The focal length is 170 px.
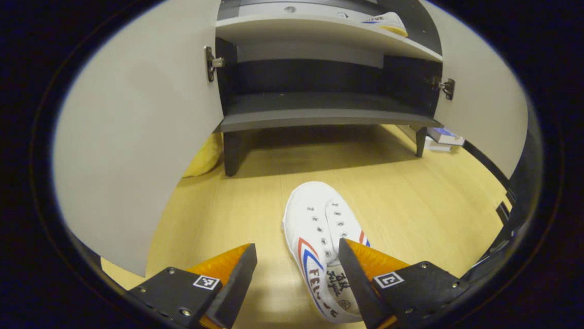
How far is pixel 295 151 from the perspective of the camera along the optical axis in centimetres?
39.1

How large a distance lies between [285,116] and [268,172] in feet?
0.465

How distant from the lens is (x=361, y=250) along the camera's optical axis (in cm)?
11.3

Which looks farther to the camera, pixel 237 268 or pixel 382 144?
pixel 382 144

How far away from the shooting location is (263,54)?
388mm

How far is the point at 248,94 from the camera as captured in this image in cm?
42.1

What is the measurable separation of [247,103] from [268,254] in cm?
32.6

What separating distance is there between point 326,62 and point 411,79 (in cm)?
27.9

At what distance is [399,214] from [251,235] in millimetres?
245

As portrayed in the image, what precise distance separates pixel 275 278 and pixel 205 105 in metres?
0.278

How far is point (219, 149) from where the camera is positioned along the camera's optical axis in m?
0.328

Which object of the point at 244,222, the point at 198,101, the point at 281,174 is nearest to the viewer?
the point at 198,101

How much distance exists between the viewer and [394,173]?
31.0 centimetres

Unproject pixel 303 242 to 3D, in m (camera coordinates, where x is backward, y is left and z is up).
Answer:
(-0.154, -0.012, -0.093)

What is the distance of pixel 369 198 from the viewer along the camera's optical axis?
0.263 m

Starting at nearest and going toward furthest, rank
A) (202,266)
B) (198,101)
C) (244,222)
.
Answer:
(202,266), (198,101), (244,222)

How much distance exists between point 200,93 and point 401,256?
380 mm

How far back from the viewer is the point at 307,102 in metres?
0.316

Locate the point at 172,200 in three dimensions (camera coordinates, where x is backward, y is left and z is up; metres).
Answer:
(-0.270, 0.252, -0.086)

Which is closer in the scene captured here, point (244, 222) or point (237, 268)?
point (237, 268)

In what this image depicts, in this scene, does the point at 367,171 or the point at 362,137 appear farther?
the point at 362,137

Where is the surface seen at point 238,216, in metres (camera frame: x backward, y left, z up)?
(-0.248, 0.088, -0.097)

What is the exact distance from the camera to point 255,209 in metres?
0.259
